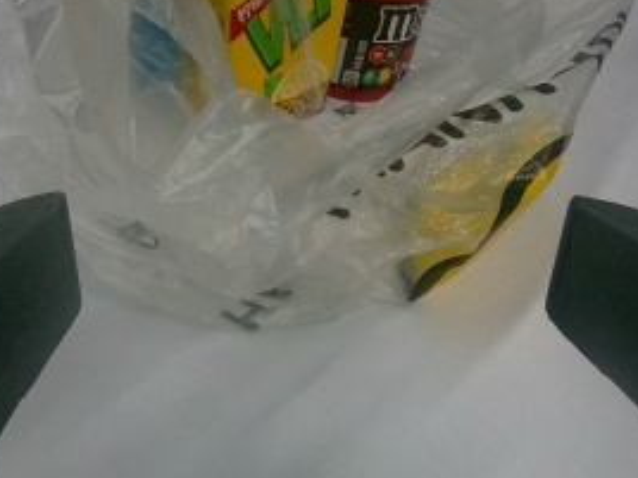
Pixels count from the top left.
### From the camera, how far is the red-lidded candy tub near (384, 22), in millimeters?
Looks like 255 mm.

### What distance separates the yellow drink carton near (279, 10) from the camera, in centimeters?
The depth is 21.3 cm.

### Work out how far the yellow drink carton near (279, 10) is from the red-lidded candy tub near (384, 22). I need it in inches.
They're about 2.6 in apart.

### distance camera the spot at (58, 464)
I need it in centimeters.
Approximately 14.2 cm.

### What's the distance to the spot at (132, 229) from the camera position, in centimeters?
Depth: 19.3 cm.

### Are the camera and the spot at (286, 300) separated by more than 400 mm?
No

